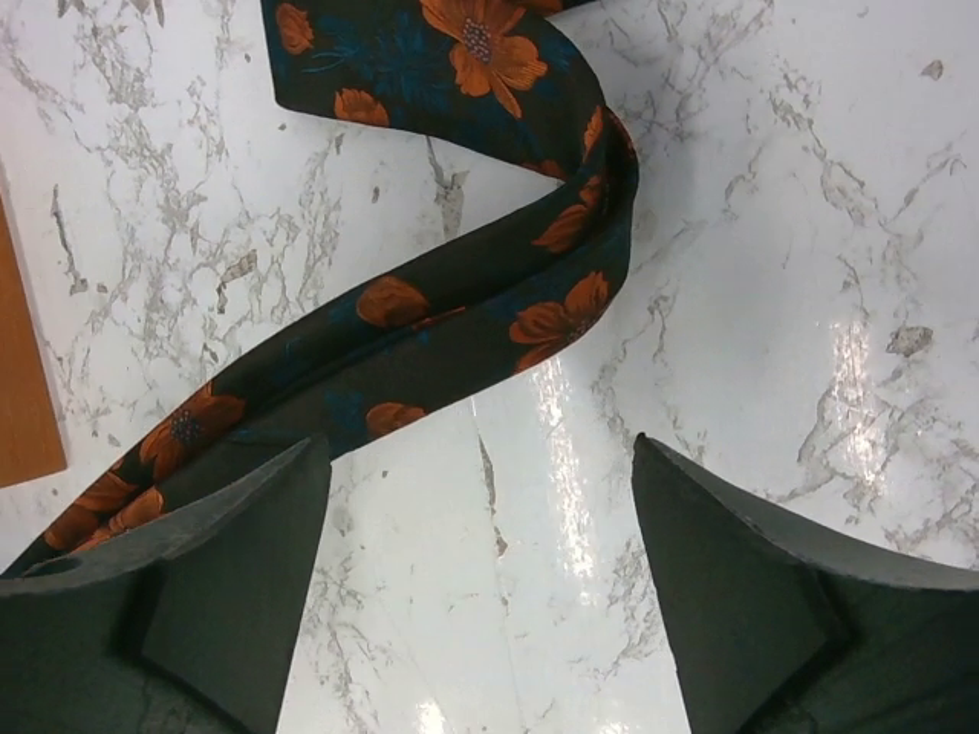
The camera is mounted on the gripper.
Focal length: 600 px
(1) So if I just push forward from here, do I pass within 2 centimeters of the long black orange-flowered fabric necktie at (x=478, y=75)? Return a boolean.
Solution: false
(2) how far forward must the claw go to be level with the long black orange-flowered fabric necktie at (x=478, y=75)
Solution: ~0.131 meters
